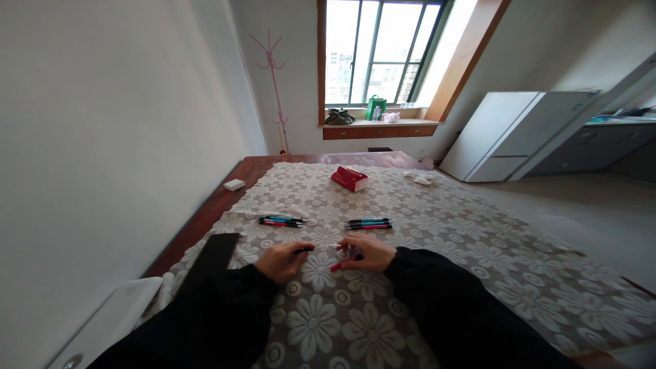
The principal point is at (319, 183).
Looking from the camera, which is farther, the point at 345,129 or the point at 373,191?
the point at 345,129

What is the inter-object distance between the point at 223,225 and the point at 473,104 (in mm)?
2574

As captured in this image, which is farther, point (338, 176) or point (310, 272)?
point (338, 176)

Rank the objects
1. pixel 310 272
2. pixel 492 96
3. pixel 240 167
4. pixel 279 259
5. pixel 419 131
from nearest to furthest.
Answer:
pixel 279 259 < pixel 310 272 < pixel 240 167 < pixel 492 96 < pixel 419 131

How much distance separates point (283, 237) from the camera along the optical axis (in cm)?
42.3

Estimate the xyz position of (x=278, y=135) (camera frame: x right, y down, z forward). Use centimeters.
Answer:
(-43.6, -66.9, 167.2)

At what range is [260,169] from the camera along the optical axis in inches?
31.68

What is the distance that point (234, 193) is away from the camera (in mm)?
611

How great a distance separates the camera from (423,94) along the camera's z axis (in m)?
2.05

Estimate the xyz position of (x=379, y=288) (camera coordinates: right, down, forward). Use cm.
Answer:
(11.8, 27.2, 31.0)

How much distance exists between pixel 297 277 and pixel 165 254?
1.151 feet

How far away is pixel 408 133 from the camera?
1.92m

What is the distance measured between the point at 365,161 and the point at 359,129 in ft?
3.87

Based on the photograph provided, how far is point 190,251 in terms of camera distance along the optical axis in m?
0.40

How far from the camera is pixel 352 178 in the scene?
23.32 inches

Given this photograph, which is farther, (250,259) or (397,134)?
(397,134)

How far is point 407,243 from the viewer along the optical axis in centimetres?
39.9

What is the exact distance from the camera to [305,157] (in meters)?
0.95

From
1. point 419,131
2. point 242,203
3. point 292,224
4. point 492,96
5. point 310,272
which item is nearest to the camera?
point 310,272

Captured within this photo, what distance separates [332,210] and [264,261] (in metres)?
0.27

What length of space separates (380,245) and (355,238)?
5.5 cm

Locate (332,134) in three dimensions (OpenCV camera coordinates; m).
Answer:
(0.156, -0.769, 1.869)

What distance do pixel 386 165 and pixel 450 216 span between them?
0.43 meters
